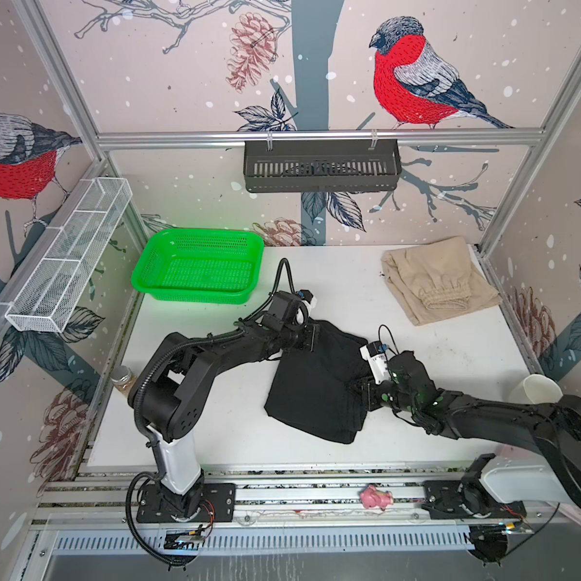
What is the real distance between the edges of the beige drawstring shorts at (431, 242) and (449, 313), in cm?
27.8
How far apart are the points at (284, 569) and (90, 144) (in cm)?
108.1
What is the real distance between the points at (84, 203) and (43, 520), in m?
0.697
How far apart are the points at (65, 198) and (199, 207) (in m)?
0.375
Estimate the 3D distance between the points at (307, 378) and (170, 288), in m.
0.546
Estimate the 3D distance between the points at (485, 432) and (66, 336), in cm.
91.7
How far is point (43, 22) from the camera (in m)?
0.736
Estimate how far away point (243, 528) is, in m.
0.721
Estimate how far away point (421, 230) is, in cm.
122.2
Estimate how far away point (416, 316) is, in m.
1.029
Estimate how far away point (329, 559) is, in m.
0.687
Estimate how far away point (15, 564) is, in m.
0.688
